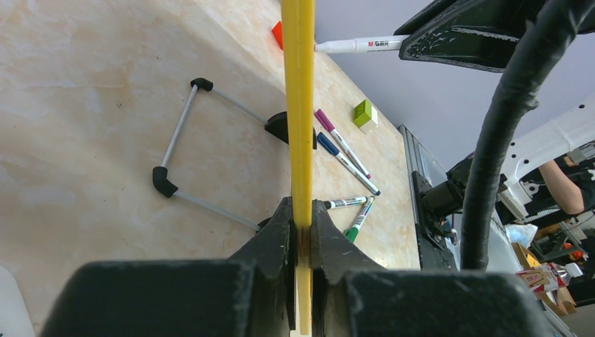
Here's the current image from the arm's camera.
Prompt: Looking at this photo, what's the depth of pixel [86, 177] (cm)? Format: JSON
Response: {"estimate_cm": 20.1}

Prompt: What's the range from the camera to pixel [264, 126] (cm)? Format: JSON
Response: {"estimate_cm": 37.8}

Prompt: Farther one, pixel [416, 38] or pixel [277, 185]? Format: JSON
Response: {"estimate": "pixel [277, 185]"}

